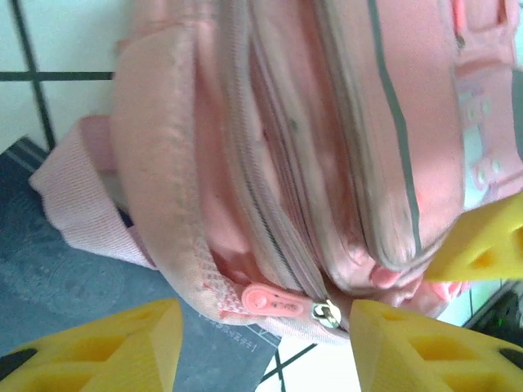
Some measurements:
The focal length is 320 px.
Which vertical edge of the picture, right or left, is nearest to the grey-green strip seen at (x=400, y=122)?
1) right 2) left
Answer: 1
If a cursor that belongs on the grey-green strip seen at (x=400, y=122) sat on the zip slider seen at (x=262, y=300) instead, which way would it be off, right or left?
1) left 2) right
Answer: 1
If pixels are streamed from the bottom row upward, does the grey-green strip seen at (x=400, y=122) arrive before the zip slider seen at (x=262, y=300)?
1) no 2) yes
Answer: 1
